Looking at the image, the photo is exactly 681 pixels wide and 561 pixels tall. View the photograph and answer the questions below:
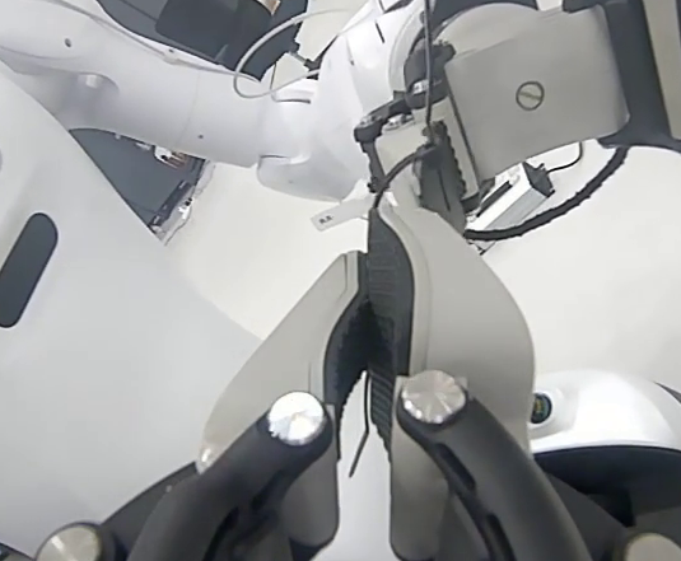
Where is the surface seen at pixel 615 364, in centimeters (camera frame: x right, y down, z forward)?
(56.2, 16.6, 121.0)

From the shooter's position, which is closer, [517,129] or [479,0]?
[517,129]

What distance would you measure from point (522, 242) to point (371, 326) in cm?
154.6

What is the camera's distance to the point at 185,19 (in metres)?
2.863

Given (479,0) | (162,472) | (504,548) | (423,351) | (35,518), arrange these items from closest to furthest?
1. (504,548)
2. (423,351)
3. (479,0)
4. (35,518)
5. (162,472)

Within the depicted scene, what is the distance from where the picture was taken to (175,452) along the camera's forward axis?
400mm

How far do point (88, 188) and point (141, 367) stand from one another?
11.8 centimetres

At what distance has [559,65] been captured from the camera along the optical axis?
0.175m

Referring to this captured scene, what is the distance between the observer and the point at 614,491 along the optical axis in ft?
2.637

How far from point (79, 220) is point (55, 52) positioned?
175 mm

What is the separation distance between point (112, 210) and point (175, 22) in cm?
280.2

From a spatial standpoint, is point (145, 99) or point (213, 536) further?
point (145, 99)

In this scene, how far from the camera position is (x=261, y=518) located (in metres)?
0.081

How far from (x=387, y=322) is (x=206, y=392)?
33.4cm

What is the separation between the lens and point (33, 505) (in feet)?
1.113

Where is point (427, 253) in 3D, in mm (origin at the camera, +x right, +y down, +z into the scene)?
(17, -5, 109)

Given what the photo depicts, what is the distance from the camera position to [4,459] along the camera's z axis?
1.029ft

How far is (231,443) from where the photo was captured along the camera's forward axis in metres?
0.086

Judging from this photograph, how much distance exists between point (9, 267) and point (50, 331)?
4.1 centimetres

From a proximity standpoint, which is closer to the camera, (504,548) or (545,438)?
(504,548)

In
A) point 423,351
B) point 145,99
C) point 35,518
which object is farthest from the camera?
point 145,99

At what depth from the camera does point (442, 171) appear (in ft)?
0.580

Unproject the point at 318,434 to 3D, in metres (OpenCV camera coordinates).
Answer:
(-0.002, 0.021, 0.083)
